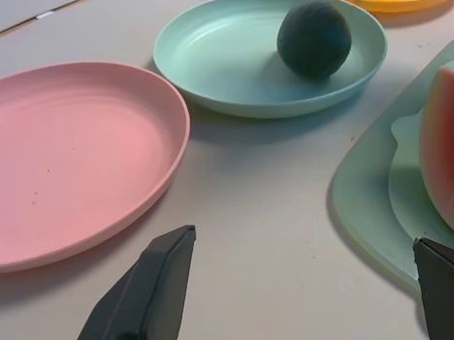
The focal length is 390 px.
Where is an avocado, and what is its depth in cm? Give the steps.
Pixel: (315, 34)
Edges: (288, 14), (340, 66)
Apparent size = sqrt((340 - 288)^2 + (66 - 14)^2) = 74 px
True size: about 5.5 cm
Distance = focal length * true size / apparent size = 390 * 5.5 / 74 = 29.0 cm
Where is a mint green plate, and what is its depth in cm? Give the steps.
Pixel: (215, 51)
Edges: (154, 54), (384, 54)
Apparent size = 384 - 154 = 230 px
True size: about 18.4 cm
Distance = focal length * true size / apparent size = 390 * 18.4 / 230 = 31.2 cm
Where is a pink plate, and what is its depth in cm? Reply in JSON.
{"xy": [71, 147], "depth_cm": 27.0}
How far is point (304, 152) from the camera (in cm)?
26.3
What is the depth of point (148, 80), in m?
0.281
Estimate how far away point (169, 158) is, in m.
0.252
